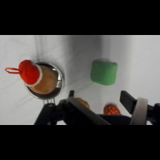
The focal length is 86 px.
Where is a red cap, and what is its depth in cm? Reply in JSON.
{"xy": [29, 71], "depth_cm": 23.0}
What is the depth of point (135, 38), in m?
0.32
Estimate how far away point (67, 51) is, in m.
0.32
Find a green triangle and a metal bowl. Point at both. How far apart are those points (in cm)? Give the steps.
Green triangle: pixel (103, 72), depth ~ 30.1 cm
Metal bowl: pixel (60, 81), depth ~ 32.4 cm
Difference across the image ~ 16.0 cm
Depth difference = 32.4 - 30.1 = 2.3 cm
Distance = sqrt(difference across the image**2 + depth difference**2) = sqrt(16.0**2 + 2.3**2) = 16.2 cm
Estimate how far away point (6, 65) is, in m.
0.32
